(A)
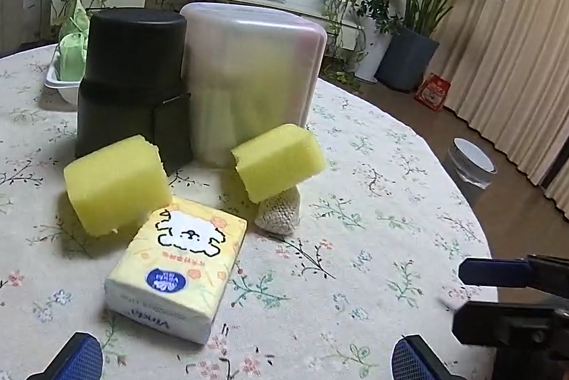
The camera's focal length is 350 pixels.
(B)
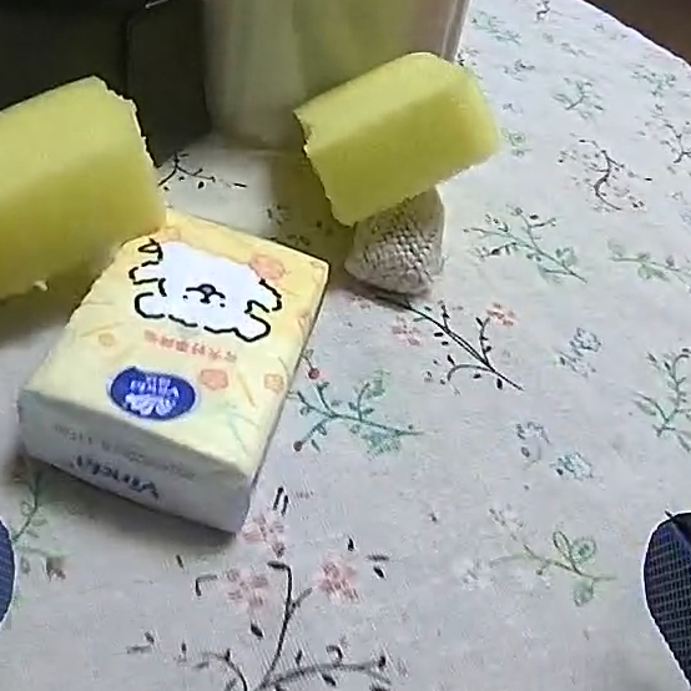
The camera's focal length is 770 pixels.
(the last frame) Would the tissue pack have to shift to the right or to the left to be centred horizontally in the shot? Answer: right
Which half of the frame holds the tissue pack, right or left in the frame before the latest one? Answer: left
